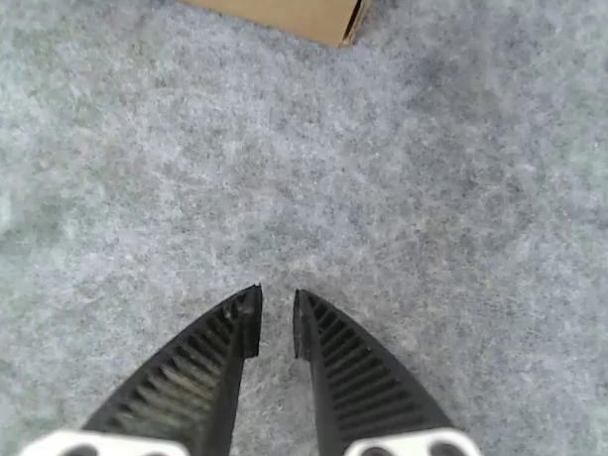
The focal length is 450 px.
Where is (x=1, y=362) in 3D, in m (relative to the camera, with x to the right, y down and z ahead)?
(-0.087, 0.039, 0.130)

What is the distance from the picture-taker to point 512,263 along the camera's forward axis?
145 mm

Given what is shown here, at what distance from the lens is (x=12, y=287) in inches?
5.21

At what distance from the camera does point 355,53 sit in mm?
148

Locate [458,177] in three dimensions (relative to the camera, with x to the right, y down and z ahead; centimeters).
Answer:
(5.1, -1.6, 14.6)

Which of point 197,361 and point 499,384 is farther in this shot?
point 499,384

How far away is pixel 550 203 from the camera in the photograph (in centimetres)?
14.8

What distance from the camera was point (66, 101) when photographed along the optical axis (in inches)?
5.48

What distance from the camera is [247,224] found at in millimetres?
139

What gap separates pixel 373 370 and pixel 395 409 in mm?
12

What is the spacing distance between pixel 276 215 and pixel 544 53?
0.107m

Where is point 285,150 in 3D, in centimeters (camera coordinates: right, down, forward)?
(-0.6, -2.5, 14.3)

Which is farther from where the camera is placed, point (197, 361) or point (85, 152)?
point (85, 152)

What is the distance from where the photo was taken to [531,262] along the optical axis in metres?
0.146

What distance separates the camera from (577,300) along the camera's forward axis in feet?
0.479

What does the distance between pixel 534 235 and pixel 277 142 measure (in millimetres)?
89

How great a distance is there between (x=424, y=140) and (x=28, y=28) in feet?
0.424

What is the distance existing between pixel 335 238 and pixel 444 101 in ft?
0.192

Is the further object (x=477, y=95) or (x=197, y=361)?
(x=477, y=95)

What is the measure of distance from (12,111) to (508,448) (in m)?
0.185

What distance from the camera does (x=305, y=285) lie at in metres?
0.139
